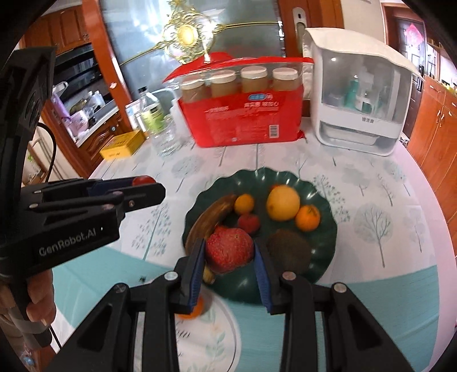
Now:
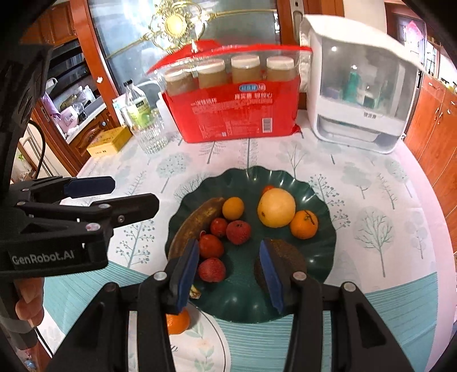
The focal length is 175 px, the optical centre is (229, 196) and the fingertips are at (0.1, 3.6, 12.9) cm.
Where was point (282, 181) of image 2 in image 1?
[288, 180]
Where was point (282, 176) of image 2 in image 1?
[287, 177]
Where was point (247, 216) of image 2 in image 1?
[256, 210]
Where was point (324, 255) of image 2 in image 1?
[326, 245]
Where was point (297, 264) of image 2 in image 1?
[301, 253]
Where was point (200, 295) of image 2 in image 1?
[214, 279]
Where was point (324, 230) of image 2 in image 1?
[326, 224]
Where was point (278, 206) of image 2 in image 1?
[284, 202]
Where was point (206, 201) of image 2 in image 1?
[219, 198]
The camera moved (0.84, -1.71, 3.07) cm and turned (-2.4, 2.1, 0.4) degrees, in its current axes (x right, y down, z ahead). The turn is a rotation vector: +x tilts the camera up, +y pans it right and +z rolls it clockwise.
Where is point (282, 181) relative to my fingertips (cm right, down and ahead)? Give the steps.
Match in image 1: (288, 180)
Lens distortion: small
Without the rotation = (288, 180) rotated by (2.4, -2.1, -0.4) degrees = (281, 172)
Parallax in y = 172 - 181 = -9 px, too small to triangulate
Depth by eye: about 27.7 cm
Right of the camera: about 8.8 cm
Down from the camera: about -2.5 cm
Offset = (right, down, depth) - fingertips = (8.8, -2.5, 27.7) - (0.1, 3.6, 12.9) = (8.7, -6.1, 14.8) cm
Between the fingers? no
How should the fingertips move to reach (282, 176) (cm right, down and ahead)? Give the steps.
Match in image 1: (287, 177)
Lens distortion: small
Without the rotation = (287, 177) rotated by (2.4, -2.1, -0.4) degrees = (280, 169)
Parallax in y = 169 - 176 = -7 px, too small to triangulate
Depth by eye: about 27.9 cm
Right of the camera: about 8.8 cm
Down from the camera: about -3.3 cm
Offset = (right, down, depth) - fingertips = (8.8, -3.3, 27.9) - (0.1, 3.6, 12.9) = (8.7, -6.9, 15.0) cm
Between the fingers? no
